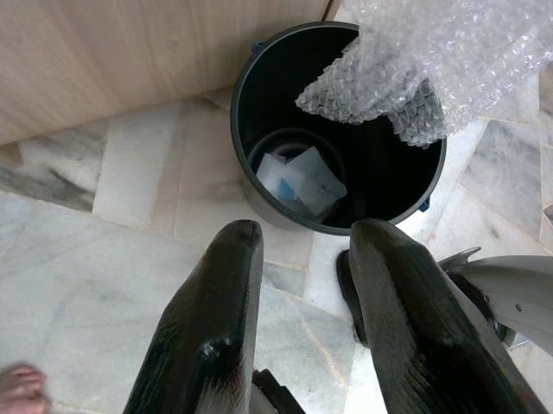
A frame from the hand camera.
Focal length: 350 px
Which of the surface at x=508, y=152 and the surface at x=269, y=151 is the camera farther from?
the surface at x=508, y=152

Tell me how far into the scene the pale scraps at x=298, y=179 sits, measured from the camera. (Unit: m) Round it.
~0.71 m

How much distance separates the camera from the surface at x=128, y=136, in m? Round it.
~0.68 m

Please estimate how far the pale scraps at x=298, y=179 lies from the surface at x=118, y=285. (Unit: m) Round it.
~0.39 m

Depth check: is the surface at x=118, y=285 in front of the surface at x=421, y=63 from the camera's point of view?
no

Please determine how far apart the surface at x=128, y=136 and the surface at x=60, y=324 are. (Unit: m) Round it.
~0.36 m

Work out which of the surface at x=498, y=240 and the surface at x=60, y=324 is closer to the camera.
the surface at x=60, y=324

